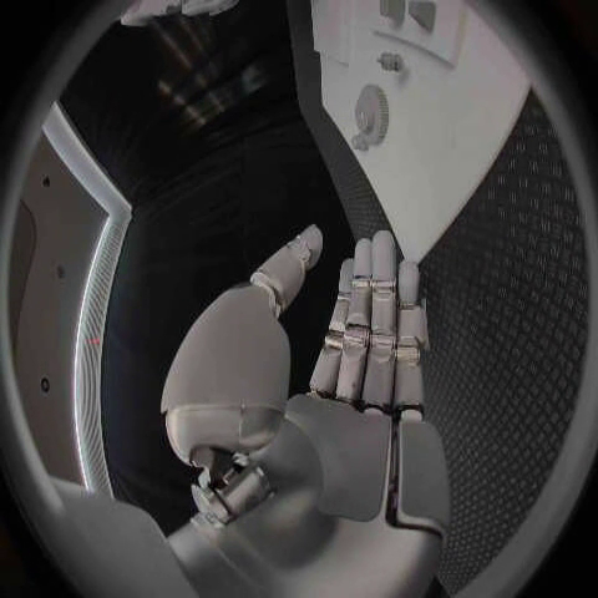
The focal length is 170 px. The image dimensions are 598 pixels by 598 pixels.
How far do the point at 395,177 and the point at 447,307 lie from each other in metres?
0.132

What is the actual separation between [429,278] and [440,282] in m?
0.017

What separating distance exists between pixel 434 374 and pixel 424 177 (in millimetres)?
177

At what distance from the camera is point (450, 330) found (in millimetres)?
131

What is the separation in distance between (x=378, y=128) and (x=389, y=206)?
8.2 cm

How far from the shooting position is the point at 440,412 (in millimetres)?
148

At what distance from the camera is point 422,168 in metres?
0.119

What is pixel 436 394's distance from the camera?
0.157 m

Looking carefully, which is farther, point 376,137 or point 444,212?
point 376,137

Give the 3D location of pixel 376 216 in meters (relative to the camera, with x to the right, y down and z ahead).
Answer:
(0.118, -0.104, 0.241)

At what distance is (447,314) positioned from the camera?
13.3 cm

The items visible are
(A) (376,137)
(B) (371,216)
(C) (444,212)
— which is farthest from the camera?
(B) (371,216)

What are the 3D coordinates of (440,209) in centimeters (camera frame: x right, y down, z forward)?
(12.5, -6.4, 11.5)

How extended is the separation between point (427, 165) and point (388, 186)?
0.258 ft

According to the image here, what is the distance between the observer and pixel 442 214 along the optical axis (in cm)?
11.4

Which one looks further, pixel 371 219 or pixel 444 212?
pixel 371 219

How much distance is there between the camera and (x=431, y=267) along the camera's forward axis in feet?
0.483

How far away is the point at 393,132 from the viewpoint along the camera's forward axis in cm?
13.9

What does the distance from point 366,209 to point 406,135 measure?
14.9cm

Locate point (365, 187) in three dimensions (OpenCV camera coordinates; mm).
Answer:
(107, -149, 250)

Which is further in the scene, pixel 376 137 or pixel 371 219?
pixel 371 219

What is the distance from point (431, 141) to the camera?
0.095 meters

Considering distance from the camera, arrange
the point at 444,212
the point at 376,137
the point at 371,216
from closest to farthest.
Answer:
the point at 444,212 → the point at 376,137 → the point at 371,216
